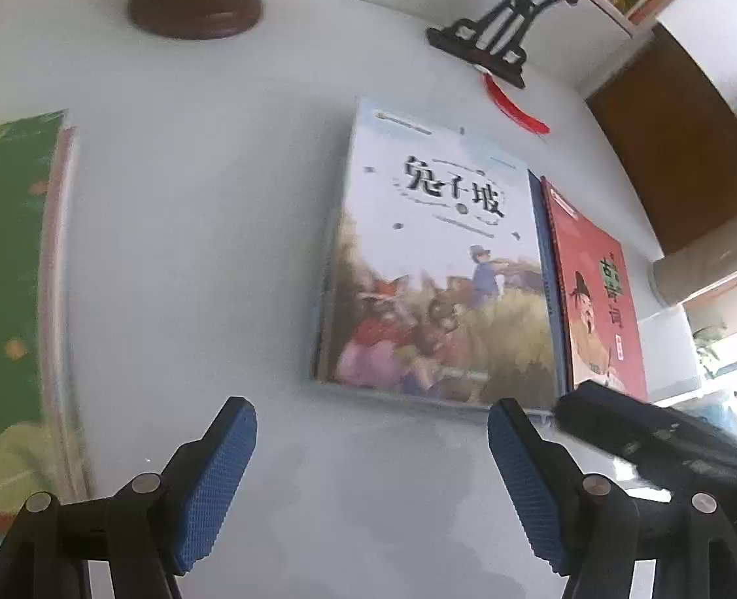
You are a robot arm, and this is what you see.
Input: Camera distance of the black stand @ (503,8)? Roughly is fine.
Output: 38 cm
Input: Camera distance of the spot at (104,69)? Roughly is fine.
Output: 23 cm
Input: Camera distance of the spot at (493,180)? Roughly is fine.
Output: 31 cm
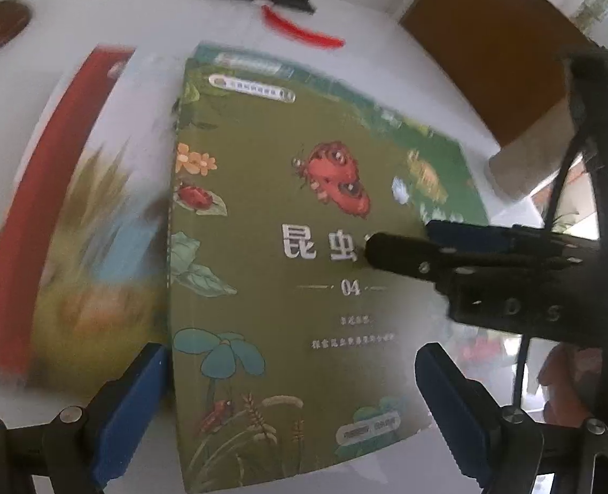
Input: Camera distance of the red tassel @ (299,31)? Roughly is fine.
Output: 33 cm
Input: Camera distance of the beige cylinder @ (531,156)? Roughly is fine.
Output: 30 cm
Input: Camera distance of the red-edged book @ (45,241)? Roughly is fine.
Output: 12 cm
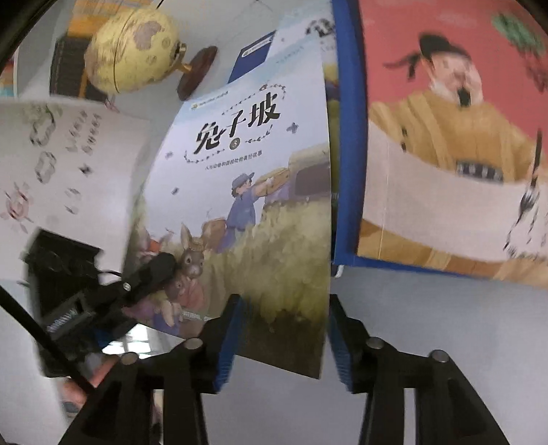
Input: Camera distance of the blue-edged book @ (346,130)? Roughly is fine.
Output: 10 cm
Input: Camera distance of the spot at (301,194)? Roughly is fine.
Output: 11 cm
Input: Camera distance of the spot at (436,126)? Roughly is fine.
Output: 7 cm
